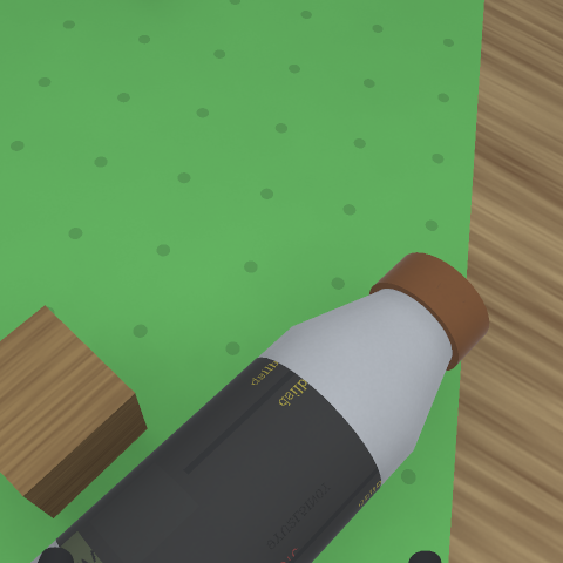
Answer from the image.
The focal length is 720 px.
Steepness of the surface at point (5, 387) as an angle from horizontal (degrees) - 0°
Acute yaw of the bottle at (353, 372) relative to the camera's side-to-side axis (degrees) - 45°
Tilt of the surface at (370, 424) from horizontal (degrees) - 30°
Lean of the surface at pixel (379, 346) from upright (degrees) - 71°
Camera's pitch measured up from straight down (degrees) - 27°
